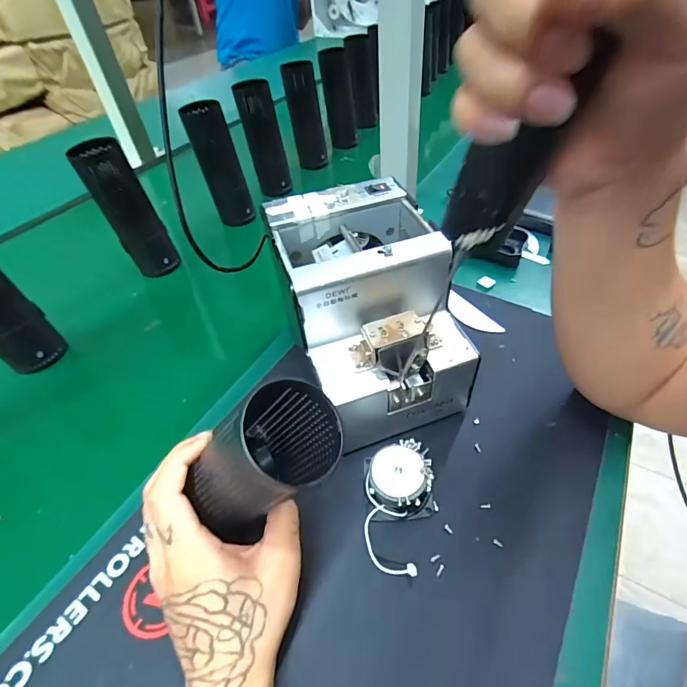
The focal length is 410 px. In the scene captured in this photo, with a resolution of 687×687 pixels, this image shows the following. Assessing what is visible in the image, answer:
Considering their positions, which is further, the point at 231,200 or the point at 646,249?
the point at 231,200

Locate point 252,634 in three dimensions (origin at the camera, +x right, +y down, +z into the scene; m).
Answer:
(-0.048, 0.154, 0.228)

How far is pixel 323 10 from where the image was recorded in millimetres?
1616

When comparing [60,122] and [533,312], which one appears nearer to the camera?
[533,312]

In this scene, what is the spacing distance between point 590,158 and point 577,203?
0.028m

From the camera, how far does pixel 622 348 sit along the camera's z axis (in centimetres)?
26.4

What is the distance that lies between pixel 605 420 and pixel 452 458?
0.481ft

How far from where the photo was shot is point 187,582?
0.733 feet

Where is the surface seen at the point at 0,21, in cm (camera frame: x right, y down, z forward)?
(-124.2, -117.5, 149.8)

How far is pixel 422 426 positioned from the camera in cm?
36.0

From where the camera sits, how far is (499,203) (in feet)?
0.568

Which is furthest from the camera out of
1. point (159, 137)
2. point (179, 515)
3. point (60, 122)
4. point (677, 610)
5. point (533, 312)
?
point (60, 122)

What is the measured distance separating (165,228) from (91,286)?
12.1 cm

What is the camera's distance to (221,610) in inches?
8.86

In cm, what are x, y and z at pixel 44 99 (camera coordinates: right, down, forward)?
(-116.6, -96.0, 162.1)

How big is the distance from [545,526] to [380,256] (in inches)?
9.28

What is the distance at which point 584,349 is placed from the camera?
0.283 meters

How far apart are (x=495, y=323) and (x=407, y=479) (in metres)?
0.216

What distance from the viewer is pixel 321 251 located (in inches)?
13.64

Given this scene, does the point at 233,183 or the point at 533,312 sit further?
the point at 233,183

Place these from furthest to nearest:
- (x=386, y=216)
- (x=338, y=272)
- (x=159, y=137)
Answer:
(x=159, y=137) → (x=386, y=216) → (x=338, y=272)

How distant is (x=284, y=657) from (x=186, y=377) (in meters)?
0.438

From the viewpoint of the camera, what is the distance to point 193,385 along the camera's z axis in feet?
2.072
